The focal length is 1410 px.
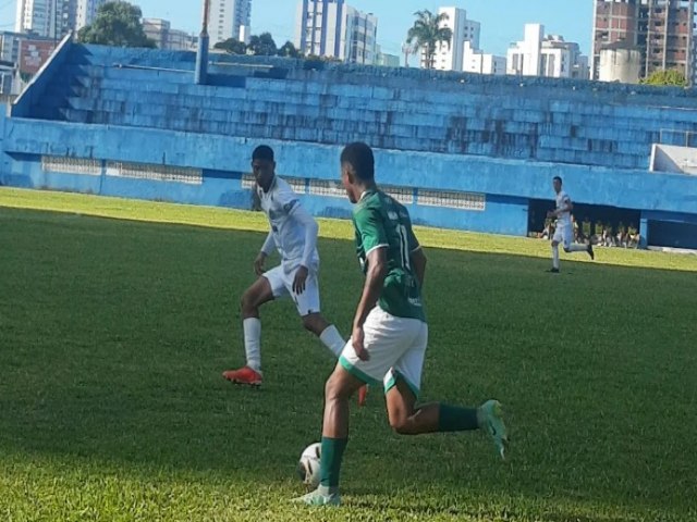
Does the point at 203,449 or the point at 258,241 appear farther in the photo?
the point at 258,241

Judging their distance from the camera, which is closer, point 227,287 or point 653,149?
point 227,287

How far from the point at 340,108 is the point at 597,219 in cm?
1331

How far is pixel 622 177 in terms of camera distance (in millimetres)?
47156

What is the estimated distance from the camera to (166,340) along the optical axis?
40.9 feet

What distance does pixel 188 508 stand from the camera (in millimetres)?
6609

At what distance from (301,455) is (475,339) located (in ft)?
20.8

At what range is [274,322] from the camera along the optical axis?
14.8m

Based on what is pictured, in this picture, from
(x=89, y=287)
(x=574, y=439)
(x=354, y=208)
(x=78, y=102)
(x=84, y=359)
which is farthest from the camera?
(x=78, y=102)

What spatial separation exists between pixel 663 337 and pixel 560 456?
748cm

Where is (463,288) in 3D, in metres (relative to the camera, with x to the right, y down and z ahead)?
(1.63, 0.39, 20.06)

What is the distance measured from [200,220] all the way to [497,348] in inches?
927

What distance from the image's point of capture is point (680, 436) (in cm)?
965

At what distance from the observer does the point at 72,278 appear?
1712cm

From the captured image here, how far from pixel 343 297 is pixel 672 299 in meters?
6.06

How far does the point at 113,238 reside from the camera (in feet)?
82.0

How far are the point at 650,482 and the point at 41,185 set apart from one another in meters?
47.1

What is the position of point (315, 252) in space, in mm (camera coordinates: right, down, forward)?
(-247, -61, 10484)

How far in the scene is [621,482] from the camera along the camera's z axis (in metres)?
8.00

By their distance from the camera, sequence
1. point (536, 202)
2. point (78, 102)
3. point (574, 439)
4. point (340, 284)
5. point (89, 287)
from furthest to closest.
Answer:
point (78, 102), point (536, 202), point (340, 284), point (89, 287), point (574, 439)

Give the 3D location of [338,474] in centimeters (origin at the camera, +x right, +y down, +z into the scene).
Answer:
(-5, 106, 696)

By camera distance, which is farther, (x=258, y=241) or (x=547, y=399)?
(x=258, y=241)

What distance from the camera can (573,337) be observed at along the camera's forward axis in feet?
49.4
